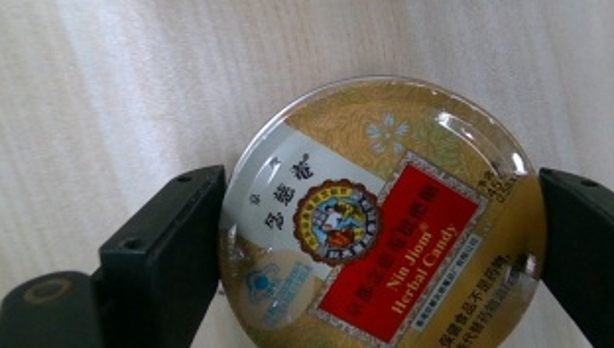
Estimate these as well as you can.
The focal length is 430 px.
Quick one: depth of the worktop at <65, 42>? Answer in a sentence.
The image puts the worktop at <65, 42> at a depth of 10.5 cm.
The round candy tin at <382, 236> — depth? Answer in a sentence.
The round candy tin at <382, 236> has a depth from the camera of 7.6 cm.
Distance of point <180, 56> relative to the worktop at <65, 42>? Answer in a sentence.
The straight-line distance between the worktop at <65, 42> and point <180, 56> is 2.7 cm.
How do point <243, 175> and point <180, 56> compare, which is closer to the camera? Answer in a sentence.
For point <243, 175> versus point <180, 56>, closer to the camera is point <243, 175>.
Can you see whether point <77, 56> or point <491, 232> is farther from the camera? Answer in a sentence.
Of point <77, 56> and point <491, 232>, the one with the larger depth is point <77, 56>.
